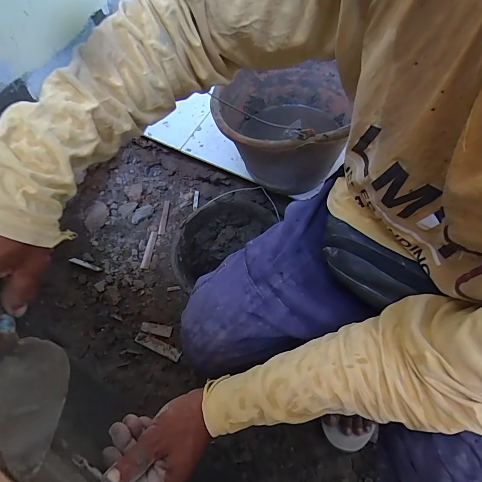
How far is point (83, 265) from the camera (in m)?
0.797
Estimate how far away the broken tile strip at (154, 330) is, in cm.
73.9
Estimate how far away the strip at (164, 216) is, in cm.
85.7
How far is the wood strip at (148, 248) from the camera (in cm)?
82.5
